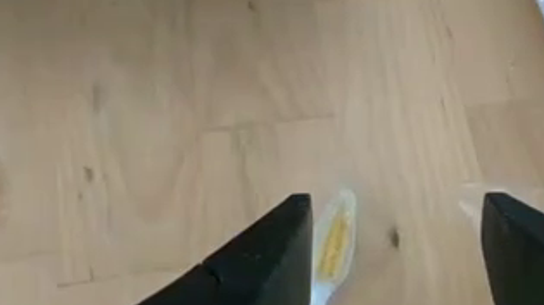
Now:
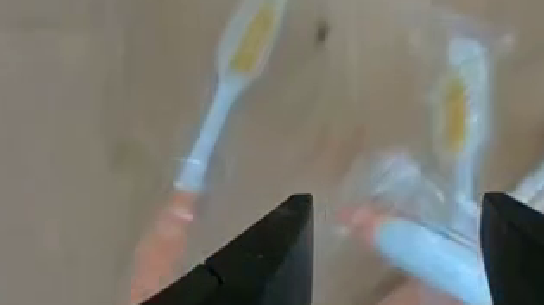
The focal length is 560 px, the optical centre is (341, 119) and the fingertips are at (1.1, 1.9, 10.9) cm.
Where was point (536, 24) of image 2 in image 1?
out of view
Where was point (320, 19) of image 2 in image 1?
[391, 229]
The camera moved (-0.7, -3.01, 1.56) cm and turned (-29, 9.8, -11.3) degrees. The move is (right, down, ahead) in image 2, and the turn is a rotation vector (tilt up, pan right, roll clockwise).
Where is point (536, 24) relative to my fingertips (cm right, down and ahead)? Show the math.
In image 1: out of view, so can't triangulate
Depth: about 18.1 cm
Right of the camera = (x - centre x) * depth / focal length = (536 - 341) * 18.1 / 560 = 6.3 cm
Down from the camera = (y - centre y) * depth / focal length = (24 - 119) * 18.1 / 560 = -3.1 cm
From the fingertips = (right, down, depth) - fingertips = (6.3, -3.1, 18.1) - (1.1, 1.9, 10.9) = (5.2, -5.0, 7.2) cm
Would the fingertips close on that exact spot? no
